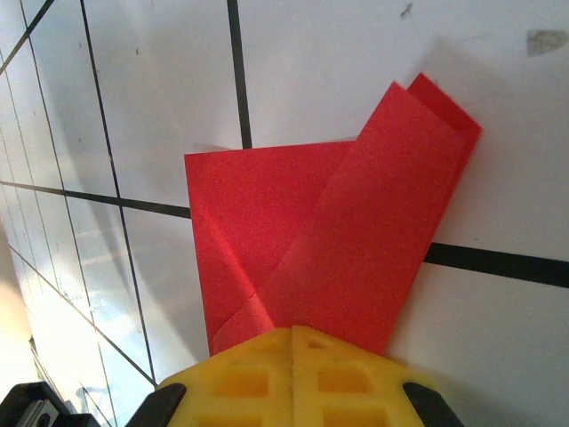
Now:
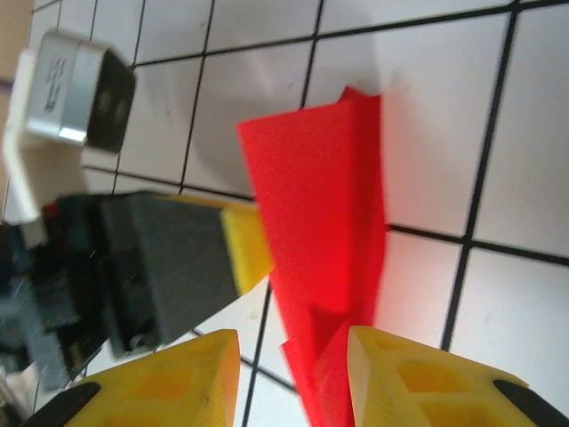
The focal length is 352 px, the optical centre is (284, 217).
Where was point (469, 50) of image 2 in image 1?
out of view
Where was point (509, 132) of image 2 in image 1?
[254, 28]
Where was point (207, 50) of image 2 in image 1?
[27, 25]
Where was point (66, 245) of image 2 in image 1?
out of view
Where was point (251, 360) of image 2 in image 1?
[150, 377]
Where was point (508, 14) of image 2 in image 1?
out of view
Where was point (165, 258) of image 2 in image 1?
out of view
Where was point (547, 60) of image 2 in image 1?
out of view
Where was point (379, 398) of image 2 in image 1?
on the gripper
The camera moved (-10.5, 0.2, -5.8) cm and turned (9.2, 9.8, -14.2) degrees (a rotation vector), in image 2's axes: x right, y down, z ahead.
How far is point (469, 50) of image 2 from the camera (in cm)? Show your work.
Same point in image 1: out of view, so can't triangulate
Depth by eye: about 15.4 cm
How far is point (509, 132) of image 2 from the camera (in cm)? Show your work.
Same point in image 1: (254, 28)
Lens distortion: small
With the camera's turn undone = (254, 28) rotated by (-9.2, -9.8, 14.2) degrees = (235, 84)
Parallax in x = 235 - 509 = -274 px
Pixels from centre = 235 - 284 = -49 px
Depth = (focal length * move right - pixels from centre * move ahead) / parallax = (352 * (-10.5) - (-49) * (-5.8)) / (-274) = (-3696 - 284.2) / (-274) = -3980.2 / (-274) = 14.5 cm
